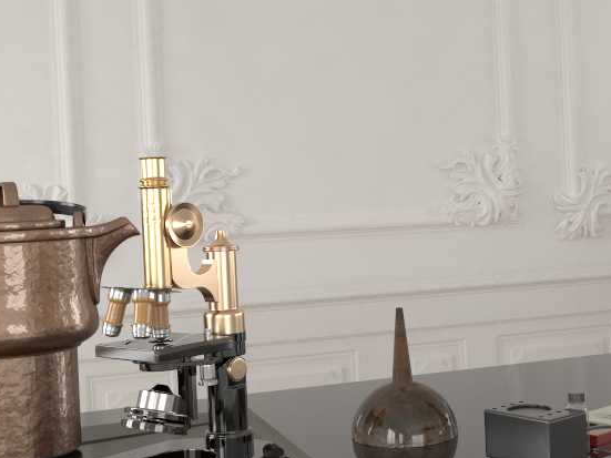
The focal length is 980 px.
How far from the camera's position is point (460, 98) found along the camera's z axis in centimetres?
389

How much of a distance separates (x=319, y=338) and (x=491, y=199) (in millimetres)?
893

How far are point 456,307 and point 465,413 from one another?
9.19 feet

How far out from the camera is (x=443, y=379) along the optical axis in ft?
4.31

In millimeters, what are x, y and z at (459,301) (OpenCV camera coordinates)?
(613, 287, 3873)

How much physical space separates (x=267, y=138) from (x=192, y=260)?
20.9 inches

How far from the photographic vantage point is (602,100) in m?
4.08

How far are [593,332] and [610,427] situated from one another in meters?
3.33

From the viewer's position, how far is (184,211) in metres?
0.90

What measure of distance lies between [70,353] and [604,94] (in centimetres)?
348

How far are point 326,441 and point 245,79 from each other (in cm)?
276

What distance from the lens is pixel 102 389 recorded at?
138 inches

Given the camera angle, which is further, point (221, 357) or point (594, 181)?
point (594, 181)

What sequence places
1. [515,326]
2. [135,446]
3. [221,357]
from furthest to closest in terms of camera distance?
[515,326]
[135,446]
[221,357]

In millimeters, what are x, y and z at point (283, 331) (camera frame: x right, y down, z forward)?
(-80, 379, 3671)

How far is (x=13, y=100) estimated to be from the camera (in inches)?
135

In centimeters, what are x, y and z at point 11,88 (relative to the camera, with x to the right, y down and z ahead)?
(-100, -48, 342)

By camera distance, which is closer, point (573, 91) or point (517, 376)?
point (517, 376)

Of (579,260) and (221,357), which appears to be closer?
(221,357)

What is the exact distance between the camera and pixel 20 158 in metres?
3.43

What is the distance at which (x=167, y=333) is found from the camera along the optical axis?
0.89m

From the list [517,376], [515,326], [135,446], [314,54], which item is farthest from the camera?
[515,326]

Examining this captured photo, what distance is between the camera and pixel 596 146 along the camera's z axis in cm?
407
